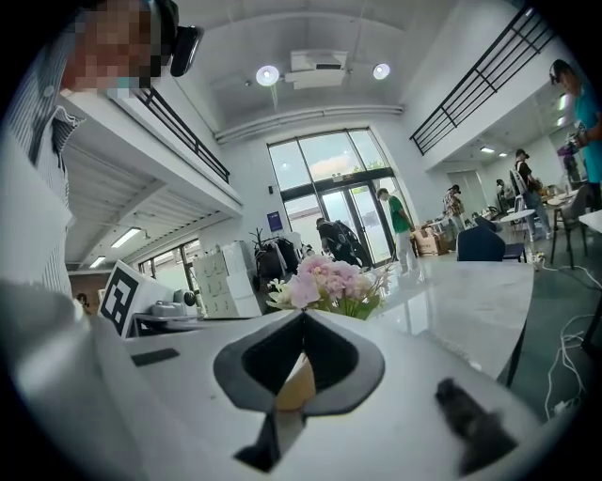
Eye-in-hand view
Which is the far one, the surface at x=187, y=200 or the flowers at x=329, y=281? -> the surface at x=187, y=200
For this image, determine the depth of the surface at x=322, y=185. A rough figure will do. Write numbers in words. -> twelve feet
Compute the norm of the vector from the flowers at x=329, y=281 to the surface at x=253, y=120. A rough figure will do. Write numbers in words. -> sixteen feet
